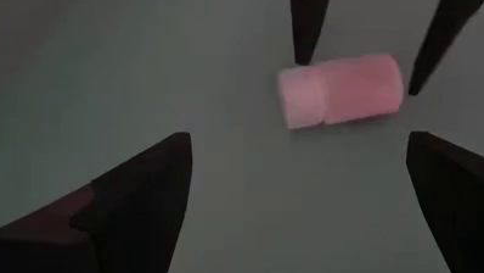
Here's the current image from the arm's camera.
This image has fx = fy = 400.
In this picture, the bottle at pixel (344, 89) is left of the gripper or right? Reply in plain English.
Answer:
Looks like right.
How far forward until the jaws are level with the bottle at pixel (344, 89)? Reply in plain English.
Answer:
Close to 9.2 centimeters.
